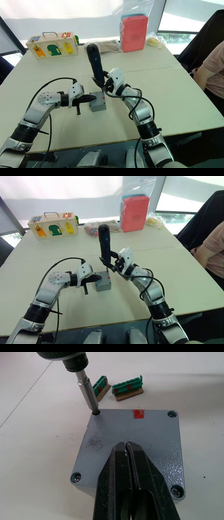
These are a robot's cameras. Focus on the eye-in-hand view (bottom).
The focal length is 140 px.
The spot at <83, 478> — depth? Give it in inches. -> 3.8 inches
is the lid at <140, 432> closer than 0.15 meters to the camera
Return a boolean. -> True
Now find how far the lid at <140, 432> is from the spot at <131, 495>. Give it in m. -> 0.060 meters
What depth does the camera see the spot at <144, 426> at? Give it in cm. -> 11.4 centimeters
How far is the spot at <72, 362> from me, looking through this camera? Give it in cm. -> 7.9 centimeters
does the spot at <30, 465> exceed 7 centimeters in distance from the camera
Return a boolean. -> True
